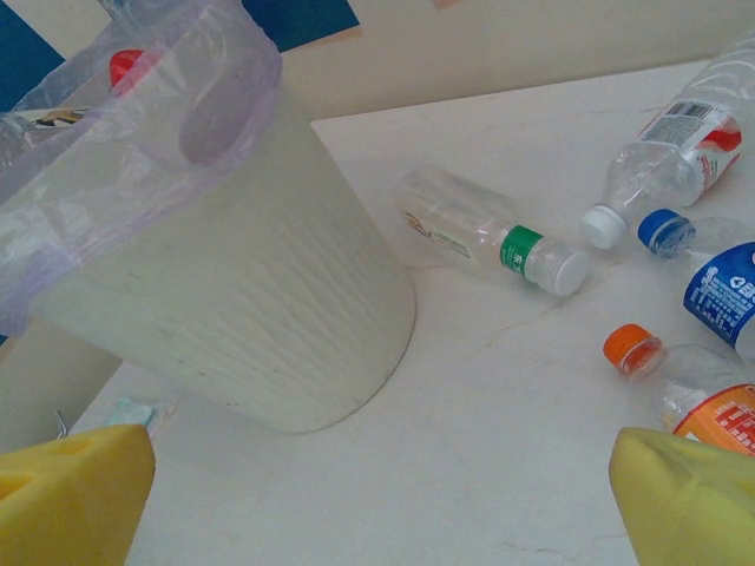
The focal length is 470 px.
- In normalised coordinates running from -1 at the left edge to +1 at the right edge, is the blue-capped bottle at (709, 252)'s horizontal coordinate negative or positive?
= positive
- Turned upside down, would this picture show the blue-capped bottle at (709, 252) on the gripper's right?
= no
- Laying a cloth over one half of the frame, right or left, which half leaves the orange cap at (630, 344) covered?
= right
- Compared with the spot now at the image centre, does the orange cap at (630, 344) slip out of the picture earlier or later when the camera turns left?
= earlier
